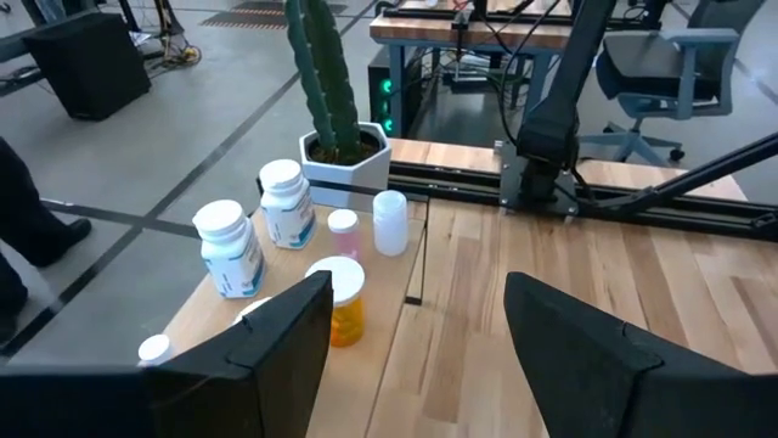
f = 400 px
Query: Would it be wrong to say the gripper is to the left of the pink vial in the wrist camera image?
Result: Yes
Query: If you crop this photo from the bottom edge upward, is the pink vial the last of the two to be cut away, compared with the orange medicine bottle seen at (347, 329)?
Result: Yes
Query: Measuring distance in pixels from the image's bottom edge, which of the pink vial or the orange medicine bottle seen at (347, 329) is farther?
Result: The pink vial
